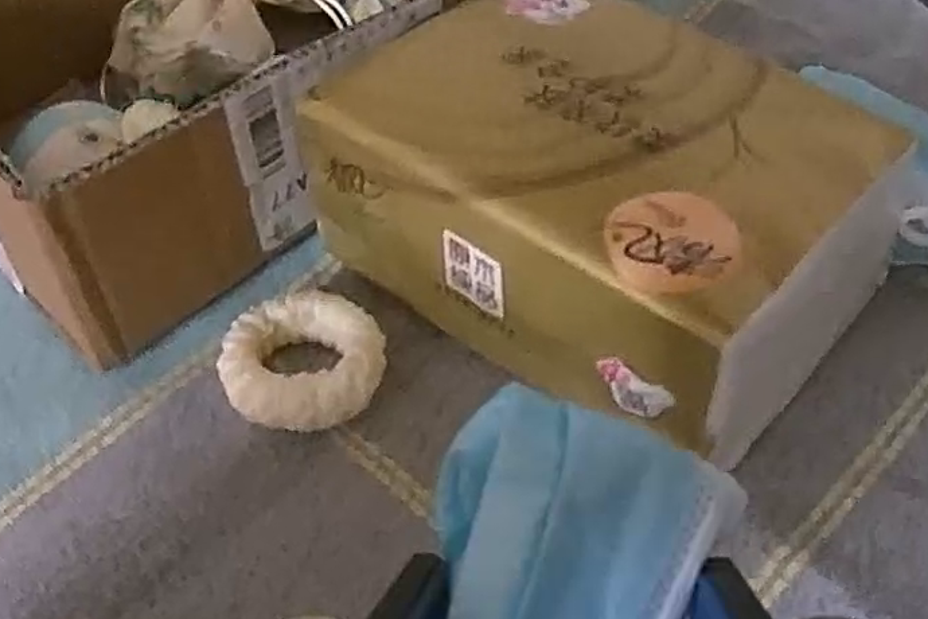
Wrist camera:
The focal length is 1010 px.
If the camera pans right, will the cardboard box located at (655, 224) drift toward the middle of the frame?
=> yes
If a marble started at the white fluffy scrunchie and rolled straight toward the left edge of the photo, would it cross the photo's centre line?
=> no
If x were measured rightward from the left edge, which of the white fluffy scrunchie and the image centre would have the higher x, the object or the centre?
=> the centre
